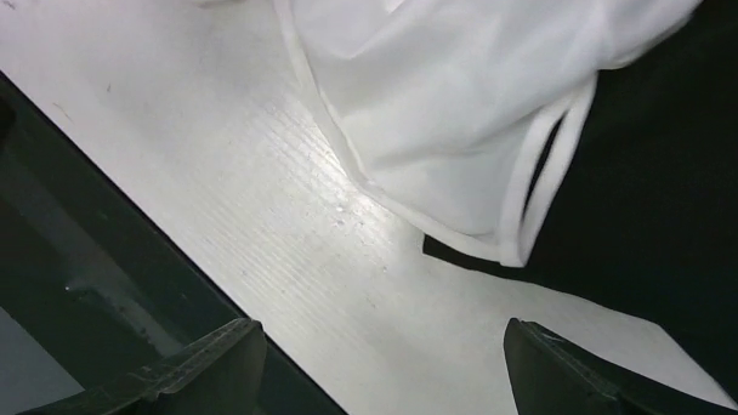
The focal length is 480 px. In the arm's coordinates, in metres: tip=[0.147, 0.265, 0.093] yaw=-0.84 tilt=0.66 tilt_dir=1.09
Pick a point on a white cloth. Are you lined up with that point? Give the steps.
White cloth: pixel (441, 78)
Going straight down, the gripper lands at: (427, 257)
Gap right in the image ≈ 0.004 m
Gap up in the image ≈ 0.082 m
Image right, in the arm's axes = (cos(yaw), sin(yaw)) = (cos(-0.84), sin(-0.84)) = (0.667, -0.745)
Image up, in the arm's axes = (-sin(yaw), cos(yaw)) = (0.745, 0.667)
Move = gap right × image right + gap up × image up = 0.004 × (0.667, -0.745) + 0.082 × (0.745, 0.667) = (0.064, 0.052) m
Goal = tip + move = (0.147, 0.265) + (0.064, 0.052) = (0.211, 0.317) m
Length of the move = √(0.064² + 0.052²) = 0.082 m
Lined up (within 0.02 m)? 0.082 ≥ 0.02, so no
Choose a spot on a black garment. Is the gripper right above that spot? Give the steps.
Black garment: pixel (659, 232)
Going straight down, the gripper lands at: (427, 257)
Gap right in the image ≈ 0.098 m
Gap up in the image ≈ 0.021 m
Image right, in the arm's axes = (cos(yaw), sin(yaw)) = (cos(-0.84), sin(-0.84)) = (0.667, -0.745)
Image up, in the arm's axes = (-sin(yaw), cos(yaw)) = (0.745, 0.667)
Move = gap right × image right + gap up × image up = 0.098 × (0.667, -0.745) + 0.021 × (0.745, 0.667) = (0.081, -0.059) m
Goal = tip + move = (0.147, 0.265) + (0.081, -0.059) = (0.228, 0.206) m
Length of the move = √(0.081² + (-0.059)²) = 0.100 m
Lined up (within 0.02 m)? 0.100 ≥ 0.02, so no
